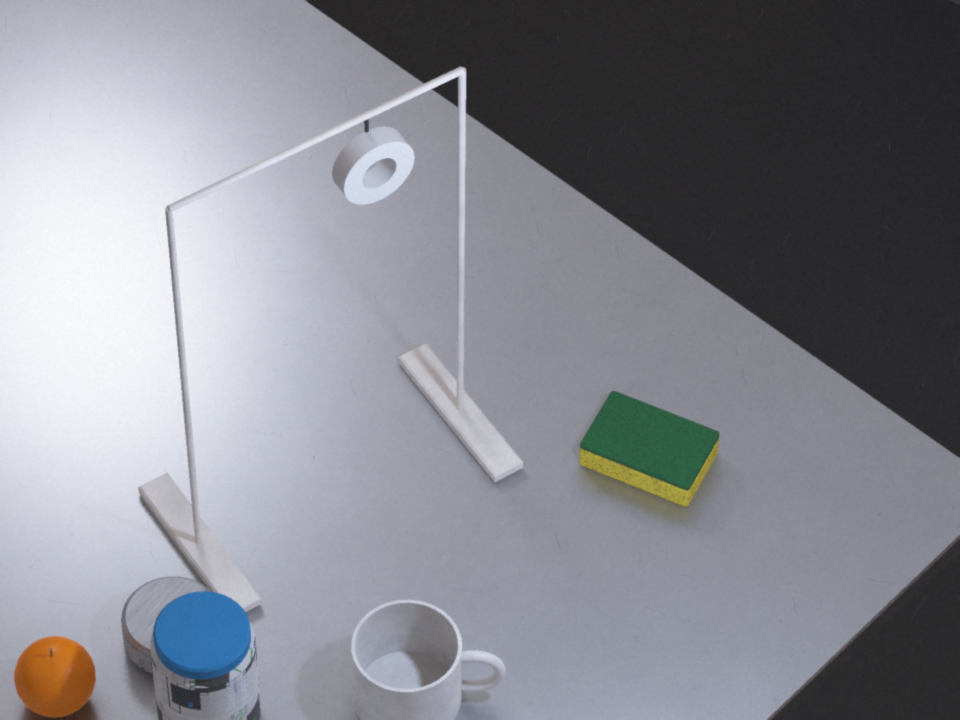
Q1. Distance between the sponge at pixel column 649, row 448 and the jar at pixel column 205, row 660 please
I need it in feet.
A1. 1.6 feet.

Q2. Distance between point column 267, row 571 and the mug at pixel column 413, row 664 please
I need it in feet.
A2. 0.5 feet.

Q3. Distance between point column 306, row 91 and point column 156, row 619 please
I need it in feet.
A3. 2.4 feet.

Q4. Distance between point column 641, row 413 and point column 346, row 136 please
I need it in feet.
A4. 1.5 feet.

